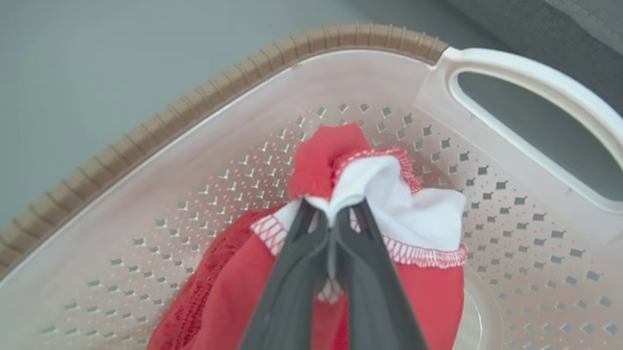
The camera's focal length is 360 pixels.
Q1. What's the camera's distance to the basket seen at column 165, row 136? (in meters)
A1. ~0.155 meters.

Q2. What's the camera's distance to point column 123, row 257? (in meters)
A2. ~0.177 meters.

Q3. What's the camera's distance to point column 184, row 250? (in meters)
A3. ~0.209 meters.

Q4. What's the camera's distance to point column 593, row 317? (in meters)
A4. ~0.165 meters.

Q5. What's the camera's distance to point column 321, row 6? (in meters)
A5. ~0.361 meters.

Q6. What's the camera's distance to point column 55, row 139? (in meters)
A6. ~0.294 meters.

